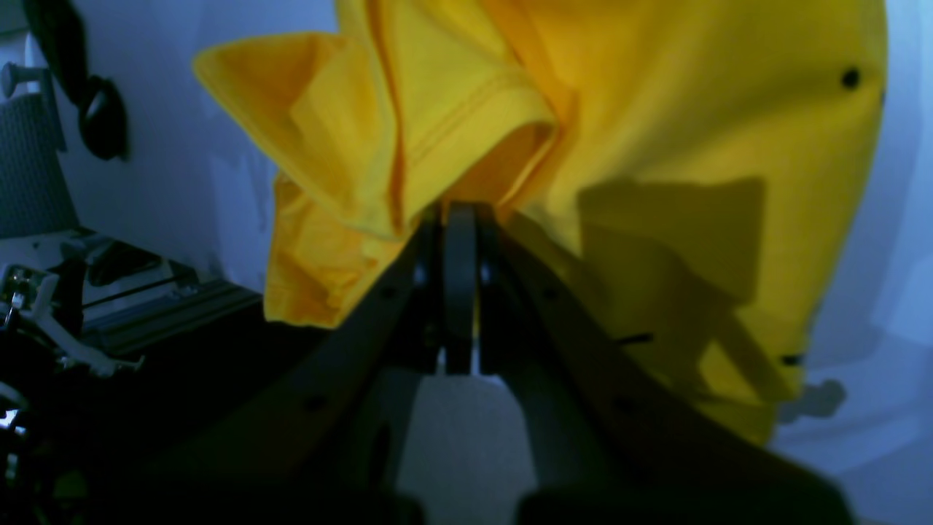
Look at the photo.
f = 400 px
Quick question, how long is the black mouse near column 102, row 111, in cm?
8.9 cm
